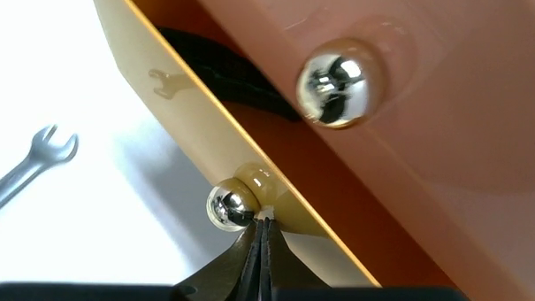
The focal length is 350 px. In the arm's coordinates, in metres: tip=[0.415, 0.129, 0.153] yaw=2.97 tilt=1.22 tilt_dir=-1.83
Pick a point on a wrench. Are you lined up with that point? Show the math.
Wrench: pixel (44, 155)
Going straight down, the gripper lands at: (230, 262)
Offset right in the picture ≈ -0.146 m
Offset up in the picture ≈ 0.075 m
Picture right, in the arm's axes = (cos(yaw), sin(yaw)) = (cos(2.97), sin(2.97)) = (-0.985, 0.171)
Picture up, in the arm's axes = (-sin(yaw), cos(yaw)) = (-0.171, -0.985)
Move = offset right · picture right + offset up · picture up = -0.146 · (-0.985, 0.171) + 0.075 · (-0.171, -0.985) = (0.131, -0.099) m
Goal = tip + move = (0.415, 0.129) + (0.131, -0.099) = (0.546, 0.030) m
Length of the move = √(0.131² + (-0.099)²) = 0.164 m
Lined up (within 0.02 m)? 0.164 ≥ 0.02, so no
